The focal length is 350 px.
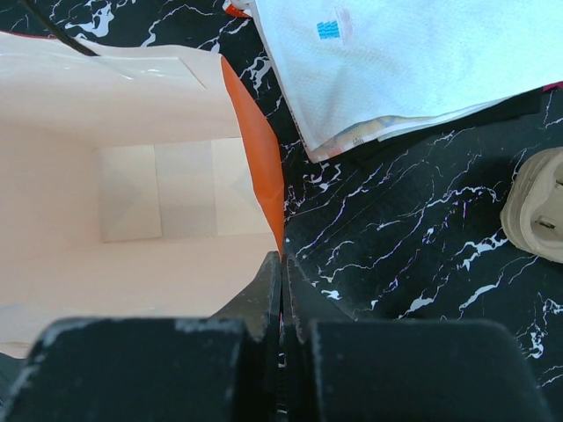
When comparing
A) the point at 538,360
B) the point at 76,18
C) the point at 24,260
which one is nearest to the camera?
the point at 538,360

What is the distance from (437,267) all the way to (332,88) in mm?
233

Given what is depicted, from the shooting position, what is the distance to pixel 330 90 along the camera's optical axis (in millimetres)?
353

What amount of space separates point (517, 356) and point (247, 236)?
0.369 m

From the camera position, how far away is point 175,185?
394 millimetres

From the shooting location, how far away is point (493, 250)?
0.391 m

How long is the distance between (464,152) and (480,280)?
14.8 cm

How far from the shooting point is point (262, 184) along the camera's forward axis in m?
0.136

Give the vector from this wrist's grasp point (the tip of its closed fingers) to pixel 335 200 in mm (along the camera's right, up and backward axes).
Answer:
(59, 35, -243)

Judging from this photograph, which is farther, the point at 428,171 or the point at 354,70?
the point at 428,171

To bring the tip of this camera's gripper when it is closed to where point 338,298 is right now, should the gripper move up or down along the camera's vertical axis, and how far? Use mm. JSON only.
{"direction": "down", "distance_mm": 78}

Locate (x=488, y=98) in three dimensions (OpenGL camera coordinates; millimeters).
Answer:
(194, 111, -324)

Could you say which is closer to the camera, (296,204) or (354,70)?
(354,70)

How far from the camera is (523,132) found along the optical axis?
0.380 meters

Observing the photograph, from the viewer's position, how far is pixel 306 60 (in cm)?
35.6

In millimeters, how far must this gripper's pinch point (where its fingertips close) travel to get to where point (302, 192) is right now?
248

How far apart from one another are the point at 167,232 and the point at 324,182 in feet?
0.621

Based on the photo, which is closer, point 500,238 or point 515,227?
point 515,227

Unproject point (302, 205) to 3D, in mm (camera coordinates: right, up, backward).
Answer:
(20, 11, -393)

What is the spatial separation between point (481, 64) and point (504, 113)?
0.252 feet

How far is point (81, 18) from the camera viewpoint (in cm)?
38.4

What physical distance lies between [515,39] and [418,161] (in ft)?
0.458

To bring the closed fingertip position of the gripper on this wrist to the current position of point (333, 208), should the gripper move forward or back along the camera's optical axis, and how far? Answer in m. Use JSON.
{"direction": "forward", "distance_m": 0.243}

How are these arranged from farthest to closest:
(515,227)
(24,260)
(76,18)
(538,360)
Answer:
(76,18), (515,227), (24,260), (538,360)

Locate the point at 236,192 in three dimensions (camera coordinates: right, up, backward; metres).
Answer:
(-0.056, 0.025, -0.393)

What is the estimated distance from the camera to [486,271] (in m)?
0.393

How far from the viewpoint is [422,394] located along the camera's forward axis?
0.097 feet
